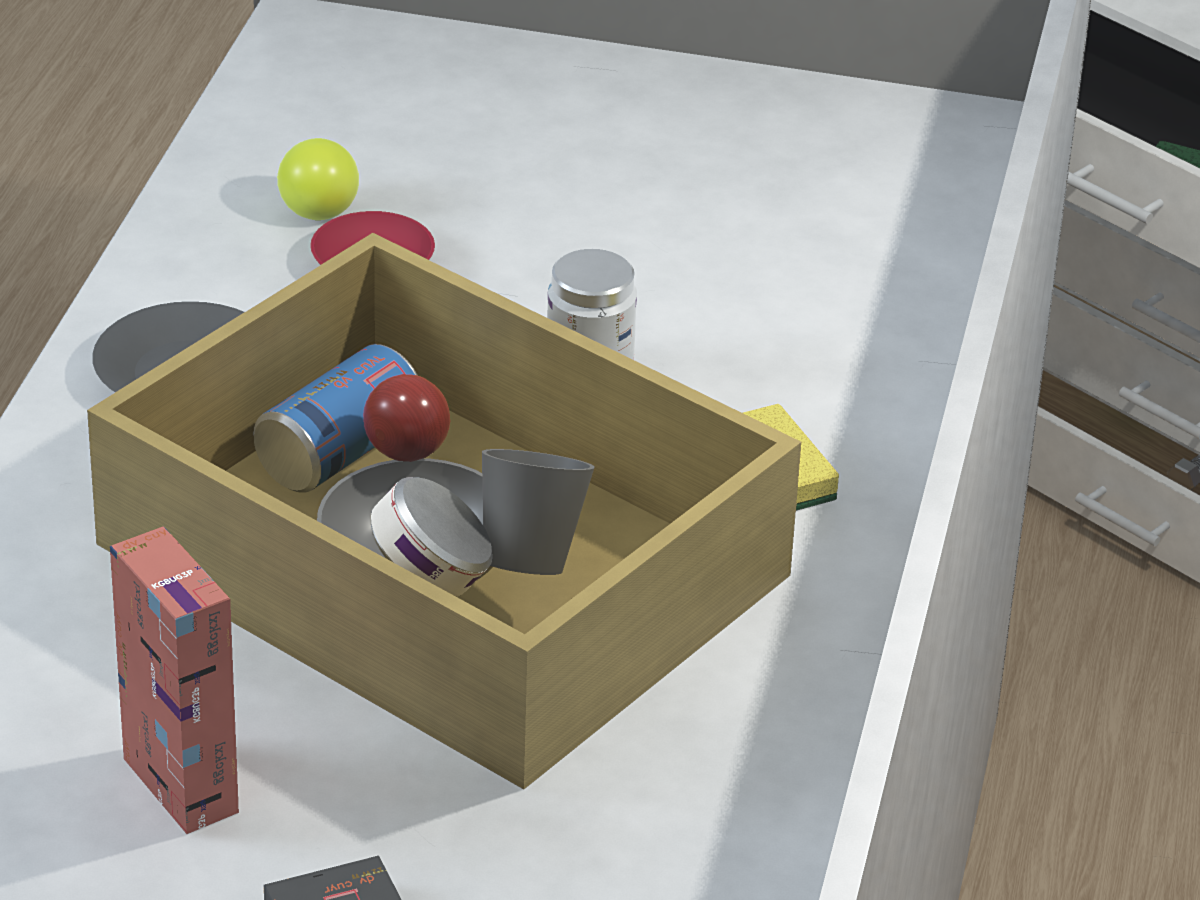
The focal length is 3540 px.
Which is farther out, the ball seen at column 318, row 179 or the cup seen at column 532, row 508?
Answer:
the ball
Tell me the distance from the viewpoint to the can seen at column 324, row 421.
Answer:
roughly 2.57 metres
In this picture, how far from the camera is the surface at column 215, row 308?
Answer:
roughly 2.76 metres
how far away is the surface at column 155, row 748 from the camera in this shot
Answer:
roughly 2.30 metres
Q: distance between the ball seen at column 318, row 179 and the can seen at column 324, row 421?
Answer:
roughly 0.34 metres
